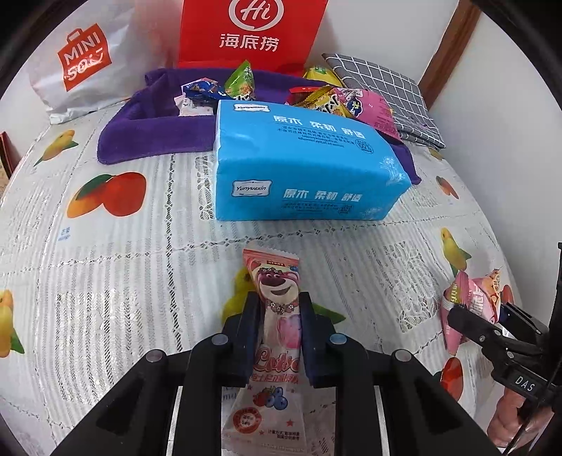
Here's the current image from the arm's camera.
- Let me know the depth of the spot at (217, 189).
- It's 12.3 centimeters away.
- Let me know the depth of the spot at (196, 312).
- It's 11.5 centimeters away.
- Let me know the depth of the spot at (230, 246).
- It's 14.3 centimeters away.
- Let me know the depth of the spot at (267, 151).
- It's 11.5 centimeters away.
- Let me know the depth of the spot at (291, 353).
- It's 8.7 centimeters away.
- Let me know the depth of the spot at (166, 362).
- It's 6.3 centimeters away.
